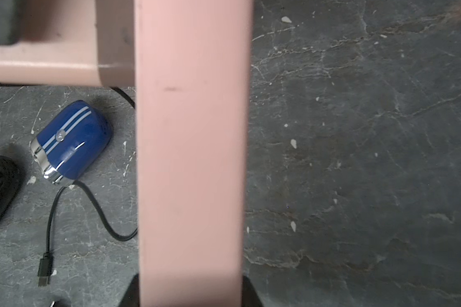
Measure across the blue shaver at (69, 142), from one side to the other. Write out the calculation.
True size ≈ 5.1 cm
Edge pixels: (49, 122), (90, 163)
Apparent size = √((90 - 49)² + (163 - 122)²) = 58 px
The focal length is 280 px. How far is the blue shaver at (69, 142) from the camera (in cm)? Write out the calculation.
Distance = focal length · true size / apparent size = 280 · 5.1 / 58 = 24.6 cm
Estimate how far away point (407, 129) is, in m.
0.194
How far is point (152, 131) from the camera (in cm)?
6.1
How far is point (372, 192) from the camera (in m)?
0.190
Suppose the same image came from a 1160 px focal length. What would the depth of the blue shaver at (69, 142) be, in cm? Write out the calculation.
Distance = focal length · true size / apparent size = 1160 · 5.1 / 58 = 102.0 cm
